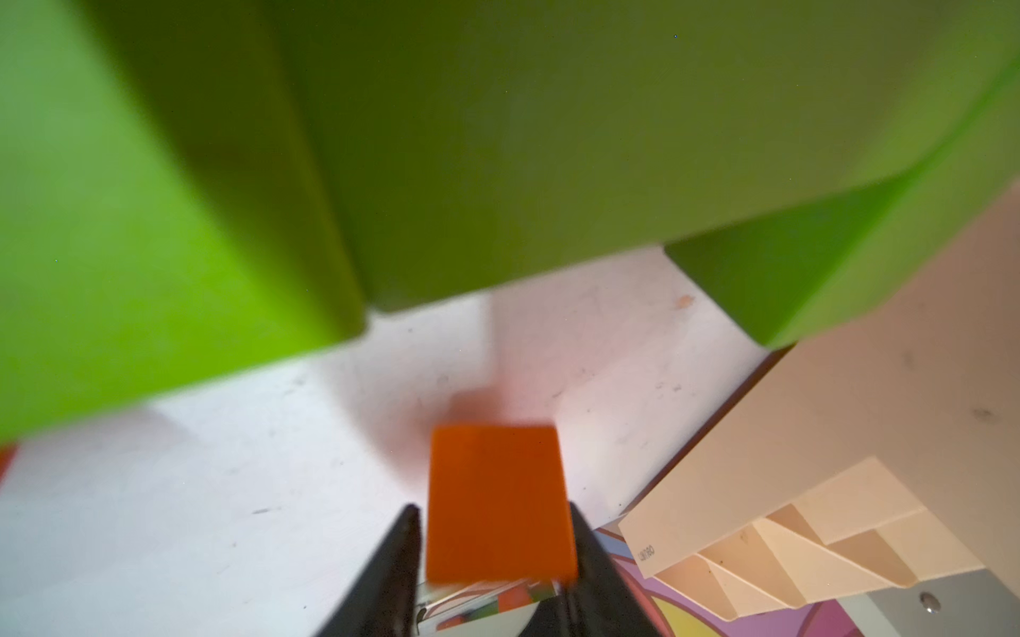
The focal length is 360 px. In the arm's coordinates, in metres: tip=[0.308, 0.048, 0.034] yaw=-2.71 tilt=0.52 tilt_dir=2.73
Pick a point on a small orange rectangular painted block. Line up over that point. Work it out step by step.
Small orange rectangular painted block: at (498, 484)
Spot straight below the gripper: (467, 431)
Offset right in the image ~ 0.001 m
Offset up in the image ~ 0.021 m (measured in the arm's xy plane; from this camera angle, the point appears below the landing spot)
Image right, in the arm's axes = (cos(yaw), sin(yaw)) = (cos(-2.71), sin(-2.71)) = (-0.908, -0.418)
Image up, in the arm's axes = (-sin(yaw), cos(yaw)) = (0.418, -0.908)
Move = offset right * image right + offset up * image up = 0.001 * (-0.908, -0.418) + 0.021 * (0.418, -0.908) = (0.008, -0.019) m
Goal = tip + move = (0.308, 0.048) + (0.008, -0.019) = (0.316, 0.029) m
Length of the move = sqrt(0.008**2 + (-0.019)**2) = 0.021 m
Lined up already (within 0.02 m)? 0.021 >= 0.02, so no
